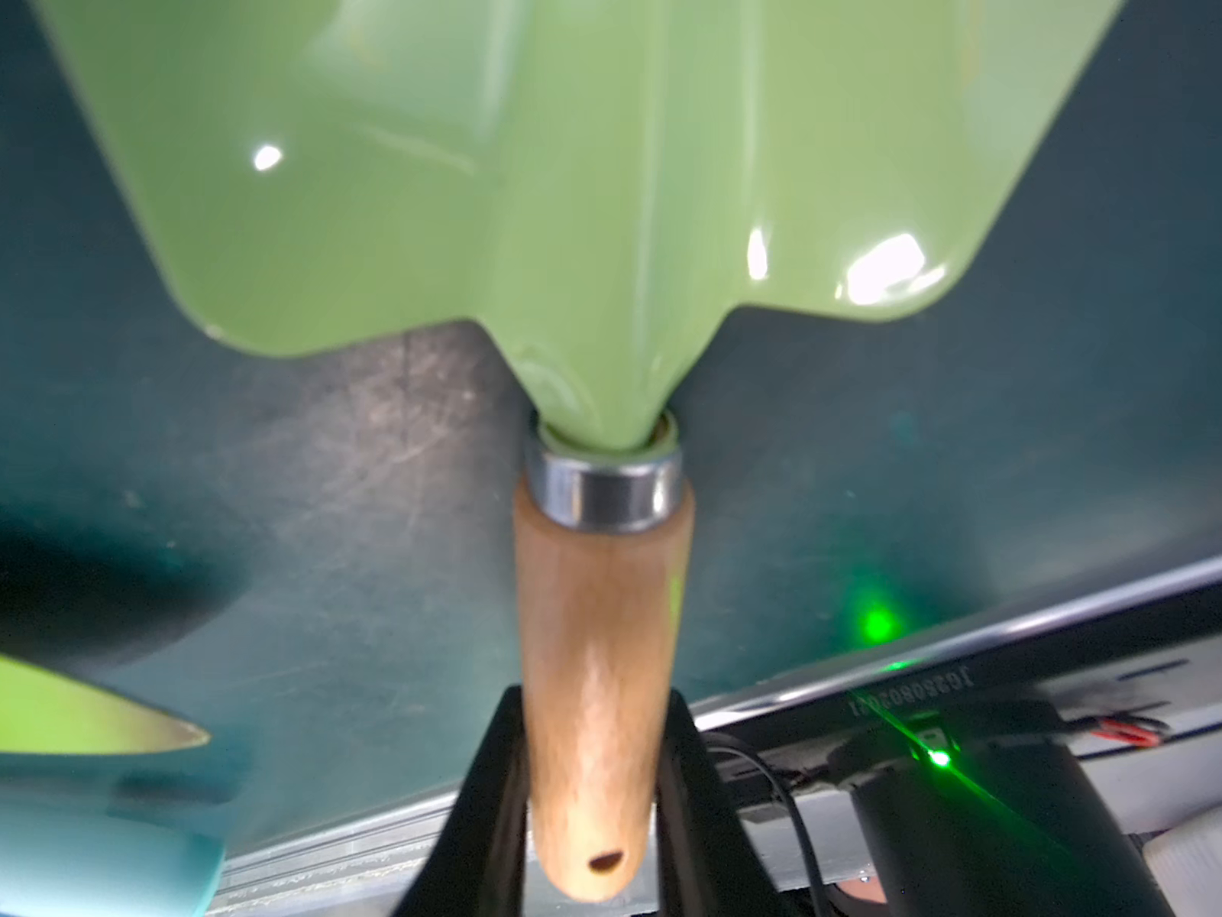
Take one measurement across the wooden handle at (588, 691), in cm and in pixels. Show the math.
Real span ≈ 2.1 cm
Endpoints: (523, 690), (668, 693)
Span in the image = √((668 − 523)² + (693 − 690)²) = 145 px
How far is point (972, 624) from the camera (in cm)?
13.4
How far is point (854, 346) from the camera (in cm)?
7.3
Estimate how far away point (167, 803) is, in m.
0.184
